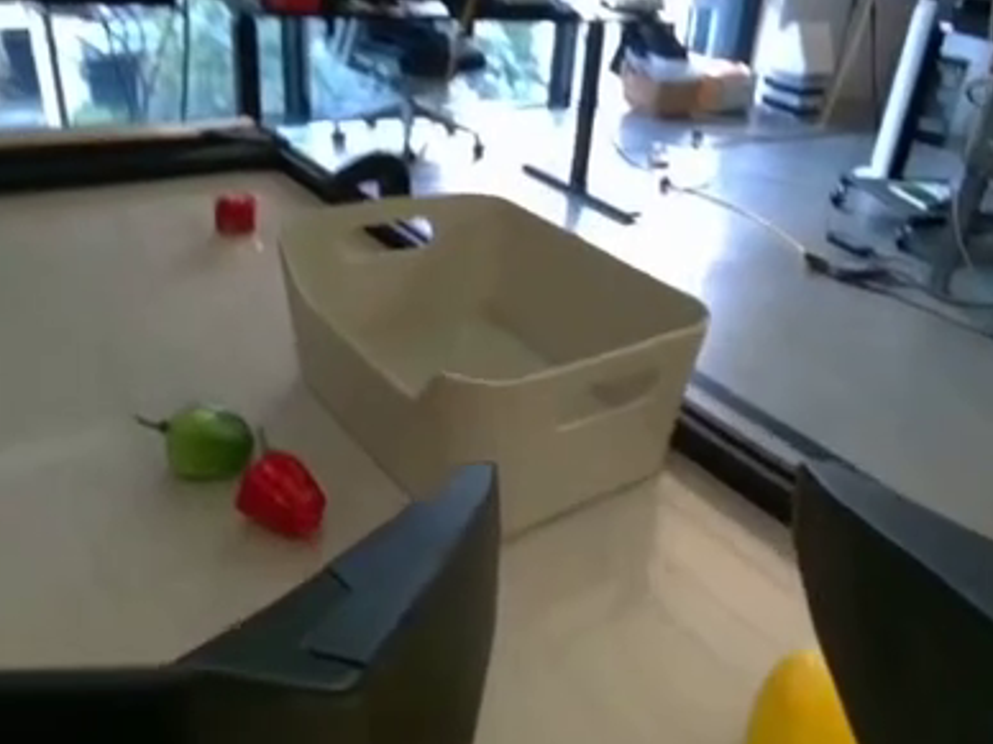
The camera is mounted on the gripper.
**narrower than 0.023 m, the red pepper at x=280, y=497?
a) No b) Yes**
a) No

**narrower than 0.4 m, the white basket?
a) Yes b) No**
a) Yes

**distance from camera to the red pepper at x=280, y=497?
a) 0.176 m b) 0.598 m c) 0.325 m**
c) 0.325 m

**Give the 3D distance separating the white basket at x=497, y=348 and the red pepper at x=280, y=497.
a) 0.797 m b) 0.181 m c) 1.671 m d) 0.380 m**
b) 0.181 m

